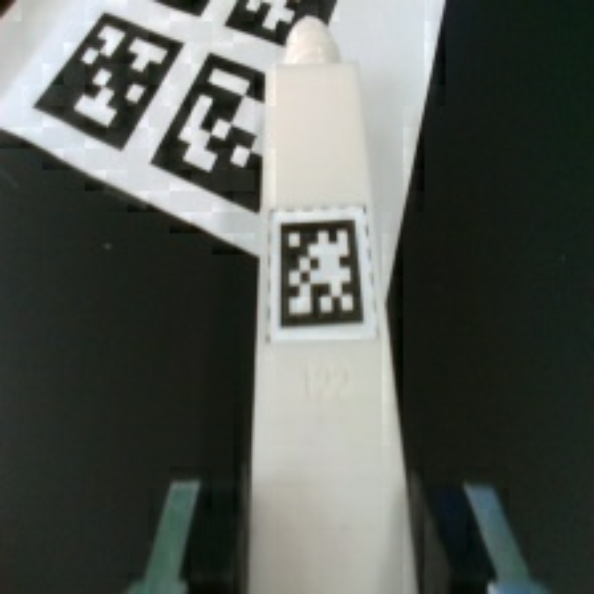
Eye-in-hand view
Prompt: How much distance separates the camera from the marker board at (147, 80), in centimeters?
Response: Around 19.1 cm.

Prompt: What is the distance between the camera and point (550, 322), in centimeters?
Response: 13.4 cm.

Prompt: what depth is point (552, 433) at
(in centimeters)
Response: It's about 11.9 cm away.

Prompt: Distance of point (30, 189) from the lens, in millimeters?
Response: Estimated at 165 mm.

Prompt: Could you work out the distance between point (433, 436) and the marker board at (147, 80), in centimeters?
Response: Around 15.1 cm, point to point.

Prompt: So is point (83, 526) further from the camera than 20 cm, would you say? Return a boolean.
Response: False

